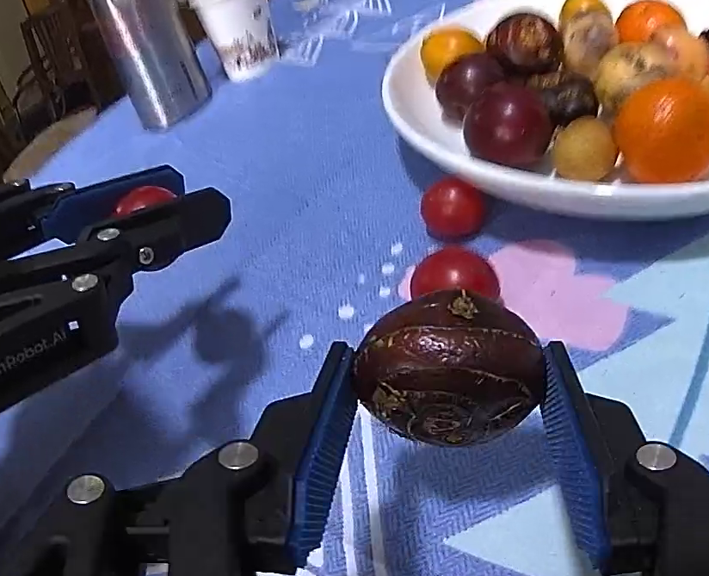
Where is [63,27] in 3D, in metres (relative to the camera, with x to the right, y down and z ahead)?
(-1.104, -0.872, 1.544)

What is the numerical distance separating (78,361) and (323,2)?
55.5 centimetres

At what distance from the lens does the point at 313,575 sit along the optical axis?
15.0 cm

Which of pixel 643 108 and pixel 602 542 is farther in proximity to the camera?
pixel 643 108

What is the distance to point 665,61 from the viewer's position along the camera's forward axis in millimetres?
203

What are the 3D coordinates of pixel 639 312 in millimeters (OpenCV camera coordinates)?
(102, 11, 173)

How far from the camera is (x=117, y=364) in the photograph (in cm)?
24.2

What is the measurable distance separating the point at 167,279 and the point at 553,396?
0.224 meters

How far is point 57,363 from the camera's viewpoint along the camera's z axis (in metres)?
0.111

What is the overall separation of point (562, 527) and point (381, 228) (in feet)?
0.519

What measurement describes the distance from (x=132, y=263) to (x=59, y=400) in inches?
5.38

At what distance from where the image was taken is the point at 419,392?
108mm

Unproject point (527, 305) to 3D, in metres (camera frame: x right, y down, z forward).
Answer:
(0.065, 0.007, 0.193)

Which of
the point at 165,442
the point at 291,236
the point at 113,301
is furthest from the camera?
the point at 291,236

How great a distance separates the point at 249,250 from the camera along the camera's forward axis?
269 millimetres

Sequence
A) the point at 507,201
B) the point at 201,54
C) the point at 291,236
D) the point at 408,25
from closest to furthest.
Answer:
1. the point at 507,201
2. the point at 291,236
3. the point at 408,25
4. the point at 201,54

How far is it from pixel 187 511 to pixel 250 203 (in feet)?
0.797

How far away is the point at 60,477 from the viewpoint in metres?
0.203

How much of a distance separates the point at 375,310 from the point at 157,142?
290 millimetres

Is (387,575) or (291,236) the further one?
(291,236)

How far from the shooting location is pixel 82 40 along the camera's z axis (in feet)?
5.112

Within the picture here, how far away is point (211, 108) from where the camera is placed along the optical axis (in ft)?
1.406
